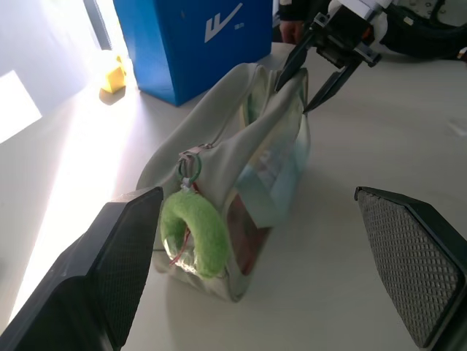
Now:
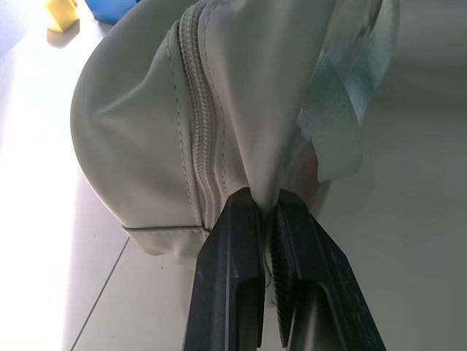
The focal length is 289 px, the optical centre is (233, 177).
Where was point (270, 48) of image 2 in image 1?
[234, 166]
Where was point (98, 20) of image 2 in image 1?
[140, 90]
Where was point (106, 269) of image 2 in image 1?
hidden
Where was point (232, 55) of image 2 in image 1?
[219, 165]
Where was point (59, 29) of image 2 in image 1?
[110, 91]
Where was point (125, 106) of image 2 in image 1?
[169, 175]
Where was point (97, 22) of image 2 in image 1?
[139, 91]
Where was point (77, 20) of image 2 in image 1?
[124, 86]
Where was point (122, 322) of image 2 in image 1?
hidden
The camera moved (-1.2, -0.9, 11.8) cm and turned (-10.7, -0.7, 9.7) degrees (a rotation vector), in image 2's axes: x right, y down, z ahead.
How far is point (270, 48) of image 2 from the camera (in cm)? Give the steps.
Match in image 1: (234, 166)
Lens distortion: small
Corrected for the turn = (234, 166) rotated by (10.7, 0.7, -9.7) degrees = (231, 111)
Disparity in y = 111 - 48 = 63 px
Pixels from centre = 111 - 177 = -66 px
Depth = (focal length · move down - pixels from centre · move ahead) / disparity = (289 · (-0.9) - (-66) · 11.8) / 63 = (-260.1 - (-778.8)) / 63 = 518.7 / 63 = 8.2 cm
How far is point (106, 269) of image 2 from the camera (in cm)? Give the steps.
Match in image 1: hidden, so can't triangulate
Depth ≈ 22.1 cm
